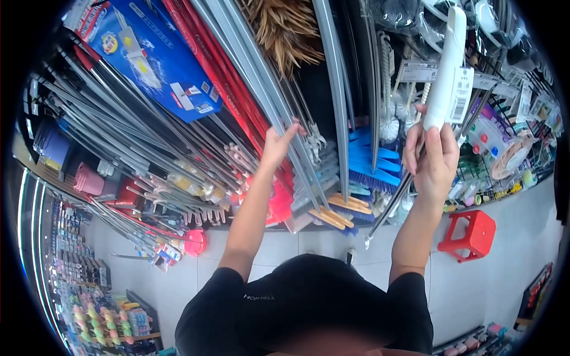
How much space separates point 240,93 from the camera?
0.51 metres

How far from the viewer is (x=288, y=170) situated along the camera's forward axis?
996mm

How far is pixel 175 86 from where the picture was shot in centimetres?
33.9

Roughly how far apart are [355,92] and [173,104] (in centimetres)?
65.6

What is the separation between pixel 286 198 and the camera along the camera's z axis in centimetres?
101.9

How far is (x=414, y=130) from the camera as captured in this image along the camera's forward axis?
0.598 feet

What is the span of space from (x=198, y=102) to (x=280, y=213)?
779 mm

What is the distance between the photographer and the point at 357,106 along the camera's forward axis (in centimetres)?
72.9

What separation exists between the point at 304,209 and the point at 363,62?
79.9cm

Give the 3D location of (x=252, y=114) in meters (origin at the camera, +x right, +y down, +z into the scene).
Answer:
(-0.130, -0.219, 0.589)

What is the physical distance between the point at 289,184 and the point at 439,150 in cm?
84.4

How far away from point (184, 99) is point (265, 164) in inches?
11.05

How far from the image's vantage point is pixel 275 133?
43.3cm

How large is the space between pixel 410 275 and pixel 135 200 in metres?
1.77

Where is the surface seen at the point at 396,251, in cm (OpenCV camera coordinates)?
(24.7, 16.7, 34.9)

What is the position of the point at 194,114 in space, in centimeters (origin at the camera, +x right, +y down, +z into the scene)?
(-28.0, -18.9, 46.1)

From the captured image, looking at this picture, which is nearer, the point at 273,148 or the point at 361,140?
the point at 273,148

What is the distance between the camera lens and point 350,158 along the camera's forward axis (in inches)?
31.47

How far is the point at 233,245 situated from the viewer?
0.43 metres

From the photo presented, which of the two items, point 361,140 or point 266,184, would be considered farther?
point 361,140
